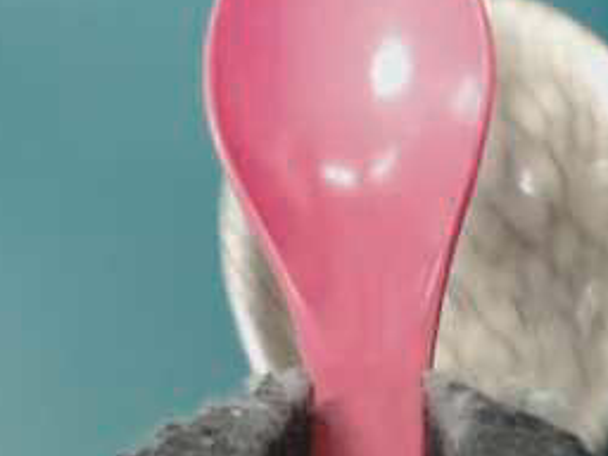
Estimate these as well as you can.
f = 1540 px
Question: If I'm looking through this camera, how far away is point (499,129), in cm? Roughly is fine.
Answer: 23

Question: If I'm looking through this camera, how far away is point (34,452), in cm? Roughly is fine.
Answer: 23

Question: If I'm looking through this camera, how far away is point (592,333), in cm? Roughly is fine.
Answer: 21

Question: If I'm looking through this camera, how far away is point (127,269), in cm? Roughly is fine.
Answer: 25

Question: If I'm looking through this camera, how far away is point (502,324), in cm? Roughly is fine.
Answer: 22

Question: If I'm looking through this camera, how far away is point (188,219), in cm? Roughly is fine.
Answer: 25

